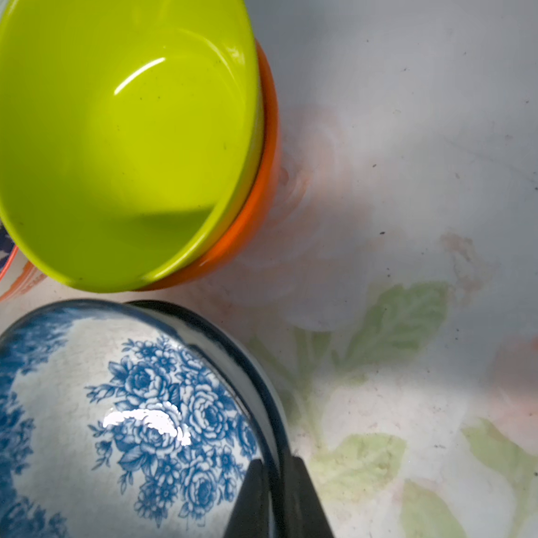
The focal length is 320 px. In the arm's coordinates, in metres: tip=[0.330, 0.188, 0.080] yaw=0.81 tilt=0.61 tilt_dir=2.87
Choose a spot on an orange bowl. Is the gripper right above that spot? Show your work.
Orange bowl: pixel (243, 228)
Going straight down, the gripper lands at: (311, 407)
Gap right in the picture ≈ -0.012 m
Gap up in the picture ≈ 0.071 m
Picture right, in the arm's axes = (cos(yaw), sin(yaw)) = (cos(0.81), sin(0.81)) = (0.689, 0.724)
Picture up, in the arm's axes = (-sin(yaw), cos(yaw)) = (-0.724, 0.689)
Move = gap right · picture right + gap up · picture up = -0.012 · (0.689, 0.724) + 0.071 · (-0.724, 0.689) = (-0.060, 0.040) m
Goal = tip + move = (0.330, 0.188) + (-0.060, 0.040) = (0.270, 0.228) m
Distance to move = √((-0.060)² + 0.040²) = 0.072 m
Lined up (within 0.02 m)? 0.072 ≥ 0.02, so no
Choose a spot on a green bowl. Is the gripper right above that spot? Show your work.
Green bowl: pixel (122, 118)
Going straight down, the gripper lands at: (311, 407)
Gap right in the picture ≈ -0.073 m
Gap up in the picture ≈ 0.123 m
Picture right, in the arm's axes = (cos(yaw), sin(yaw)) = (cos(0.81), sin(0.81)) = (0.689, 0.724)
Picture up, in the arm's axes = (-sin(yaw), cos(yaw)) = (-0.724, 0.689)
Move = gap right · picture right + gap up · picture up = -0.073 · (0.689, 0.724) + 0.123 · (-0.724, 0.689) = (-0.139, 0.032) m
Goal = tip + move = (0.330, 0.188) + (-0.139, 0.032) = (0.191, 0.220) m
Distance to move = √((-0.139)² + 0.032²) = 0.143 m
Lined up (within 0.02 m)? 0.143 ≥ 0.02, so no
